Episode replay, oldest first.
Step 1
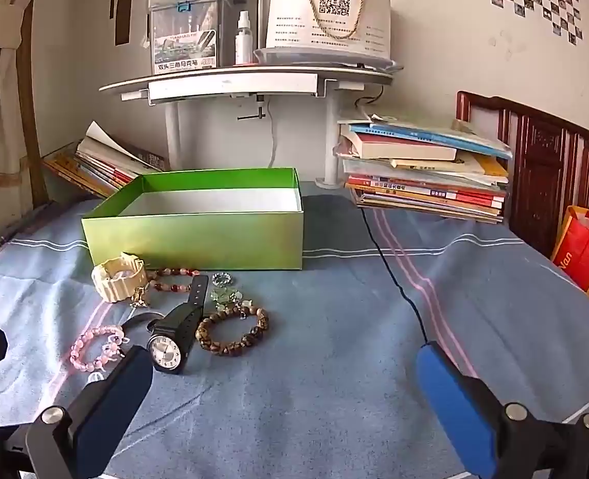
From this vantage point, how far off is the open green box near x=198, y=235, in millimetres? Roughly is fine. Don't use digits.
three hundred forty-three millimetres
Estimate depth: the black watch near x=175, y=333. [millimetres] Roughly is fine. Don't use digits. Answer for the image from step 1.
two hundred twenty-four millimetres
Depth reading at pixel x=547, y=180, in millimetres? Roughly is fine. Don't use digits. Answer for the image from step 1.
seven hundred twelve millimetres
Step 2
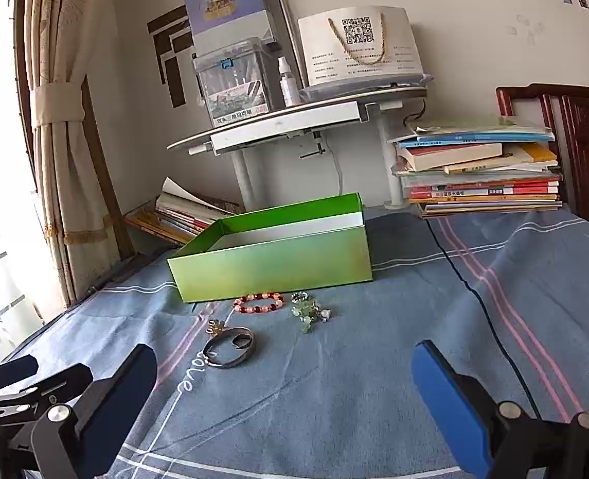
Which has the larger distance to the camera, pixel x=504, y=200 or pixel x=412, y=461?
pixel x=504, y=200
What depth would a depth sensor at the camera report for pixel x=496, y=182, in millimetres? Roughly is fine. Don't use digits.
four hundred seventy-one millimetres
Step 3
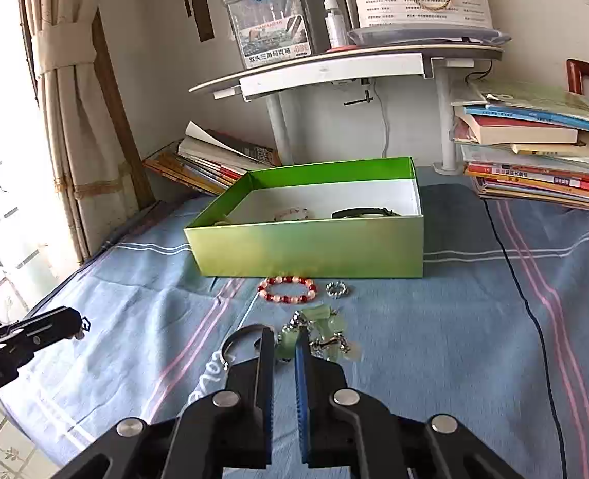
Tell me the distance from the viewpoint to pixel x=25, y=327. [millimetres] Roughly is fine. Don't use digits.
one hundred thirty-seven millimetres
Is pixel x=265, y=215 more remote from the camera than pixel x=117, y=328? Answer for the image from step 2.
yep
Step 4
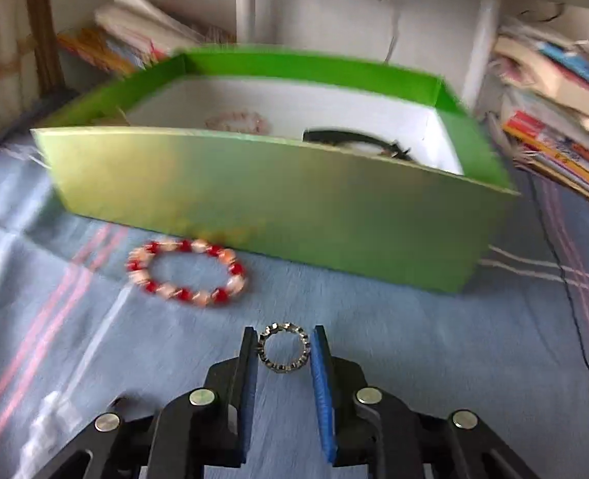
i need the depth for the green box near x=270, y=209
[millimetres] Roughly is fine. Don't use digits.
one hundred fifty-two millimetres
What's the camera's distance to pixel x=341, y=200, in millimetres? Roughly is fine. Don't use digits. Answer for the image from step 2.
five hundred fifty-nine millimetres
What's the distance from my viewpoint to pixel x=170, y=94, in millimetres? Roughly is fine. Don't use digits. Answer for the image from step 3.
seven hundred twenty-three millimetres
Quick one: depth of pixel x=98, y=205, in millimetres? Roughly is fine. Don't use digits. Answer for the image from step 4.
one hundred eighty-one millimetres
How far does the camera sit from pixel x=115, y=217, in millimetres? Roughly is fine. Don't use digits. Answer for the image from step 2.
six hundred seventy-nine millimetres
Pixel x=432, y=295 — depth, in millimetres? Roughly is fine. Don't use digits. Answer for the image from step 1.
three hundred thirteen millimetres
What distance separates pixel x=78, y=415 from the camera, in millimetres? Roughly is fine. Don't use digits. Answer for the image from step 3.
two hundred twenty-two millimetres
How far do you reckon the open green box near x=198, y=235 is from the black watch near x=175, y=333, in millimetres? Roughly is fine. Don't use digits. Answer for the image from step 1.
one hundred forty-three millimetres
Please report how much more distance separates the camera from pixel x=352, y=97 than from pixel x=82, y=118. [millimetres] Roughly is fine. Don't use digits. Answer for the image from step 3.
one hundred sixty-one millimetres
